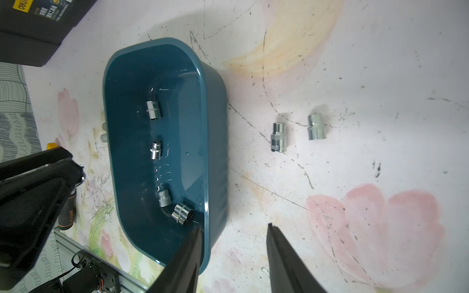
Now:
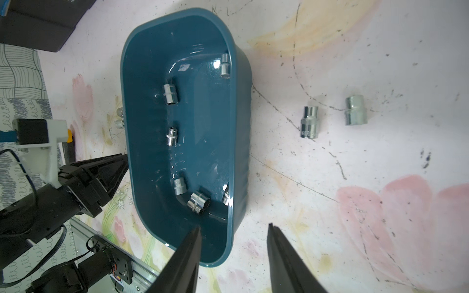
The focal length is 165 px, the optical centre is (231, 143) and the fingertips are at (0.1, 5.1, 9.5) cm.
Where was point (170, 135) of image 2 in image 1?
[154, 149]
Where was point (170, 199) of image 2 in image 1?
[155, 212]
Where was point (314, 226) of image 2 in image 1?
[288, 232]
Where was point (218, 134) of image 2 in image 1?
[199, 147]
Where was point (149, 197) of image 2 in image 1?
[135, 210]
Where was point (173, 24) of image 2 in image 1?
[149, 50]
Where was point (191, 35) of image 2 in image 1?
[168, 60]
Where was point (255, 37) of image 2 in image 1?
[229, 59]
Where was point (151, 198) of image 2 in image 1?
[136, 211]
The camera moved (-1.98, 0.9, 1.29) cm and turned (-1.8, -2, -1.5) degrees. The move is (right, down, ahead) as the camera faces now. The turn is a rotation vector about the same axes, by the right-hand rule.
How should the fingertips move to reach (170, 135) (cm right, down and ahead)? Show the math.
Match in image 1: (154, 149)
Lens distortion: small
Corrected for the turn = (154, 149) rotated by (1.8, 2, 1.5) degrees = (161, 142)
Shift in x = 161 - 170 = -9 px, too small to triangulate
Depth ~ 25.3 cm
Right of the camera = (x - centre x) * depth / focal length = (170 - 231) * 25.3 / 165 = -9.4 cm
Down from the camera = (y - centre y) * depth / focal length = (135 - 143) * 25.3 / 165 = -1.2 cm
Offset = (right, down, depth) - fingertips = (-9.4, -1.2, 25.3) - (0.1, 5.1, 9.5) = (-9.5, -6.3, 15.8) cm
Would closing now pinch that exact spot? no
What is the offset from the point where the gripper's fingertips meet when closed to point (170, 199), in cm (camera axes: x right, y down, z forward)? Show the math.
Match in image 1: (155, 212)
Lens distortion: small
Corrected for the turn = (155, 212) rotated by (1.8, 2, 1.5) degrees = (161, 203)
Shift in x = 161 - 170 = -9 px, too small to triangulate
Depth ~ 27.5 cm
Right of the camera ~ -10.2 cm
Down from the camera ~ 8.8 cm
Offset = (right, down, depth) - fingertips = (-10.2, 8.8, 27.5) - (0.1, 5.1, 9.5) = (-10.3, 3.7, 18.0) cm
Would closing now pinch that exact spot? no
